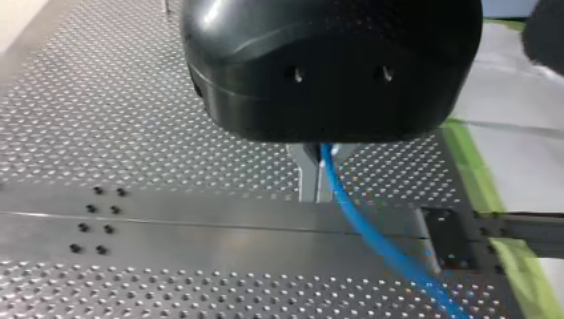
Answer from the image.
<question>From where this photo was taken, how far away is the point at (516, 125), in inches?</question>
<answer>29.5 inches</answer>
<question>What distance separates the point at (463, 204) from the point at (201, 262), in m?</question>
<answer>0.385 metres</answer>
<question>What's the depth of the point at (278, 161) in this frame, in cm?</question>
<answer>61.8 centimetres</answer>
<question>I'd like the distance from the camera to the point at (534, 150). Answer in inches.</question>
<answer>27.7 inches</answer>
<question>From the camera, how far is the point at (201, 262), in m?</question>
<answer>0.488 metres</answer>
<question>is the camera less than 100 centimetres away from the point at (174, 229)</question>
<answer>yes</answer>
